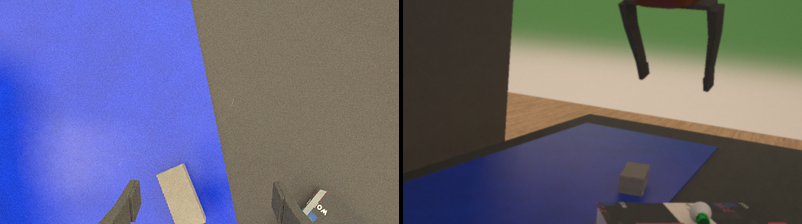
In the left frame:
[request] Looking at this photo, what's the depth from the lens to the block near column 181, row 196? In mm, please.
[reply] 287 millimeters
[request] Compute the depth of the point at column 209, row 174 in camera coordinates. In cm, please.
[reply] 31.2 centimeters
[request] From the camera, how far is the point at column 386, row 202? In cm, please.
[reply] 30.2 centimeters
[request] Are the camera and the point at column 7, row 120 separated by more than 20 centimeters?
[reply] yes
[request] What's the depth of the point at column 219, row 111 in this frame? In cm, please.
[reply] 32.6 centimeters
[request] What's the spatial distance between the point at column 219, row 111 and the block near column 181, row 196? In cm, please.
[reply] 10.8 centimeters
